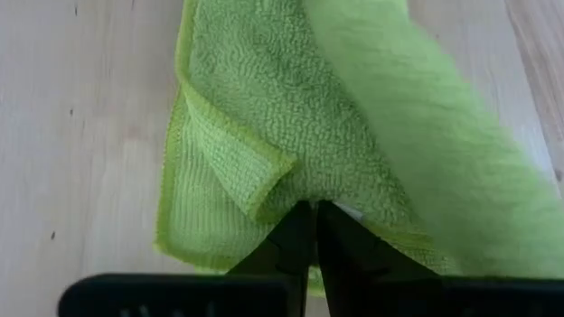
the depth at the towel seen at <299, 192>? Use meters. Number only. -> 0.102
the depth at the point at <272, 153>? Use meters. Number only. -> 0.100
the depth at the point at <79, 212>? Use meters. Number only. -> 0.090
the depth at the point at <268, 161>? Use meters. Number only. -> 0.099
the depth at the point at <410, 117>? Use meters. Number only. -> 0.101
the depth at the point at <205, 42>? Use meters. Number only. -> 0.109
